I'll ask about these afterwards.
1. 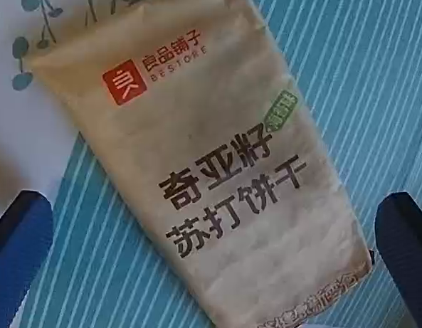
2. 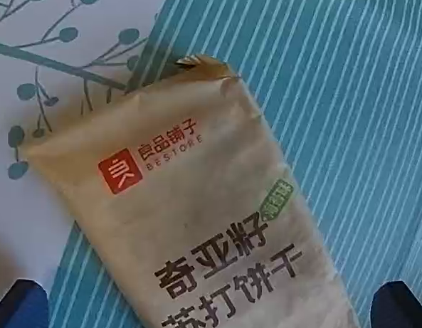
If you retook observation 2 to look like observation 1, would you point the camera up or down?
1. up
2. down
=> 2.
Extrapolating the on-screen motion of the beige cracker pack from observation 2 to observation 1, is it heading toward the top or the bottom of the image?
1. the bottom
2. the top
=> 2.
